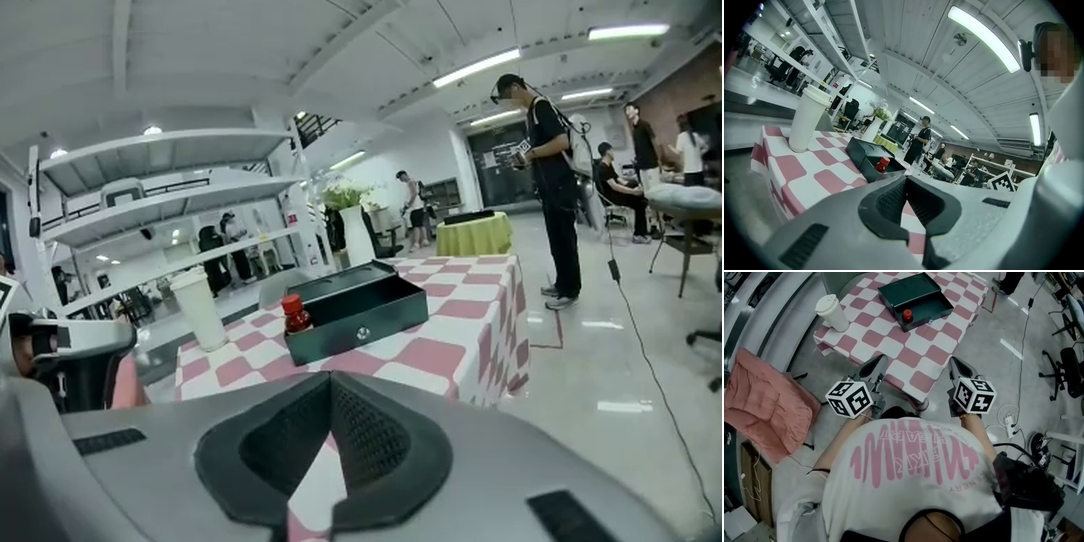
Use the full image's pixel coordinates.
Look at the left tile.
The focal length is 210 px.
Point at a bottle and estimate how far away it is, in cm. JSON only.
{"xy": [294, 316], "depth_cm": 32.7}
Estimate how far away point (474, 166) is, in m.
4.55
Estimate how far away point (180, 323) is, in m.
1.33
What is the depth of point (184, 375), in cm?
36.6
